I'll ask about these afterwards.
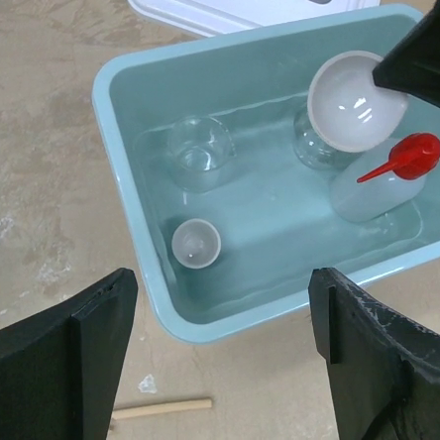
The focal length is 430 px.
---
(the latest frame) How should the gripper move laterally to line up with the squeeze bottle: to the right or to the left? right
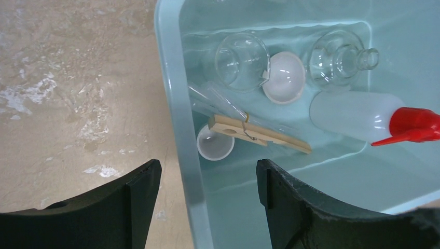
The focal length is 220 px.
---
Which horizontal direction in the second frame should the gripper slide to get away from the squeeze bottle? left
